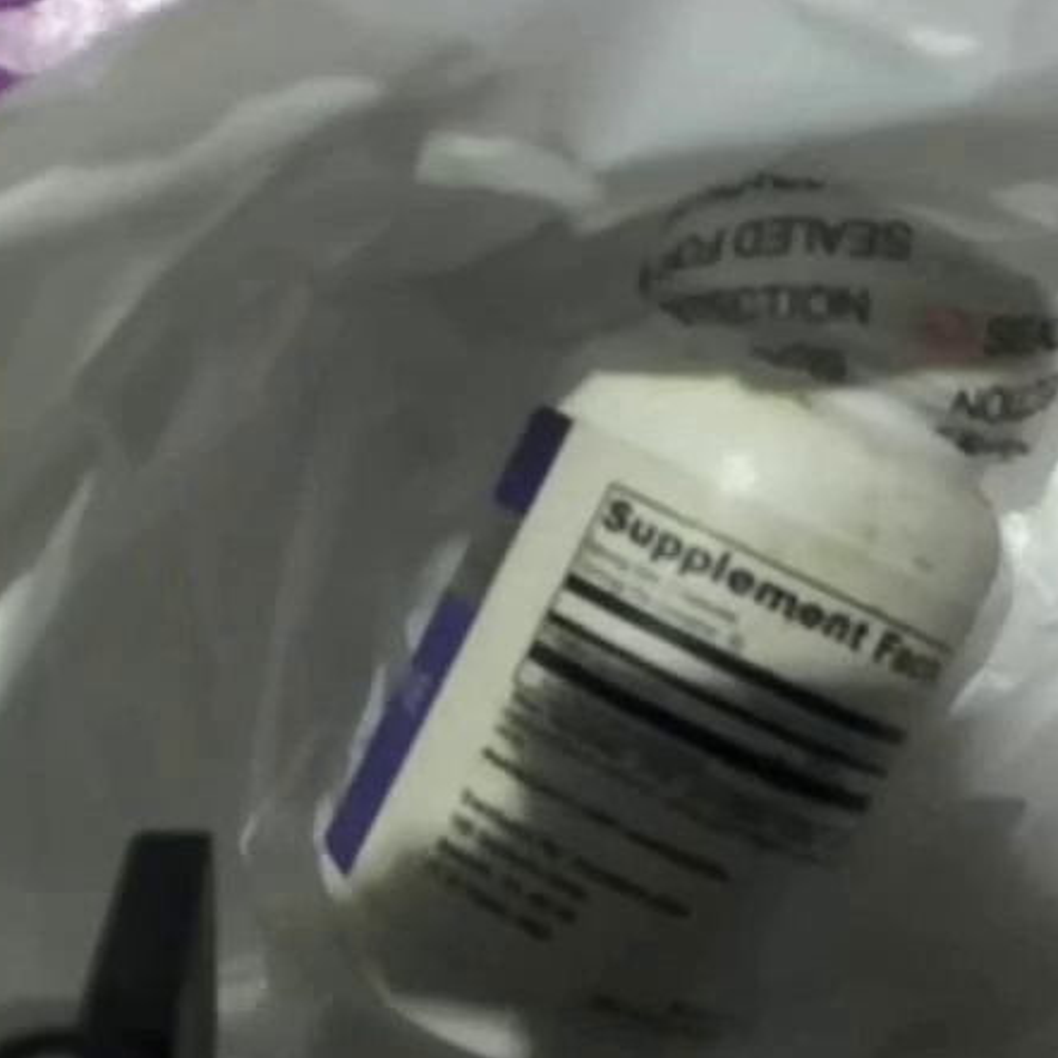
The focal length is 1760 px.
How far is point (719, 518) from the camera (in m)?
0.15
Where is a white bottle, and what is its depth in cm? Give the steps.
Location: (707, 611)
Edges: (479, 1050), (819, 388)
Apparent span = √((819 - 479)² + (1050 - 388)²) = 744 px
Actual span ≈ 6.5 cm
Distance = focal length × actual span / apparent span = 1760 × 6.5 / 744 = 15.4 cm
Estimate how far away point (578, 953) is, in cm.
15.3
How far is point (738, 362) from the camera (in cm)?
15.2
